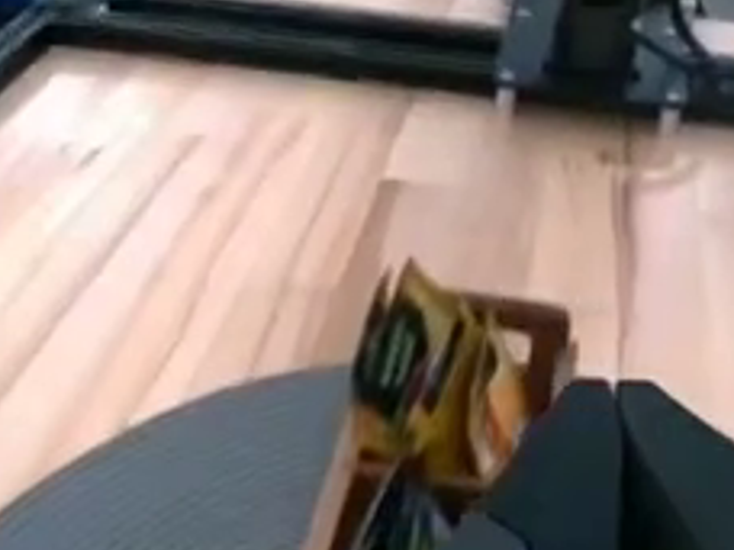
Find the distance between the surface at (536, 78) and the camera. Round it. Approximately 67 centimetres.
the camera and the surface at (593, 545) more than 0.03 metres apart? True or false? true
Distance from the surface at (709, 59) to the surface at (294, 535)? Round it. I get 45 centimetres.
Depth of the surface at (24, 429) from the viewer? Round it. Estimated at 44 centimetres.
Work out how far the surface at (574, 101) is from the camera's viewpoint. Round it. Depth: 67 centimetres.
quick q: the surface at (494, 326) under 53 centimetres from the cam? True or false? true
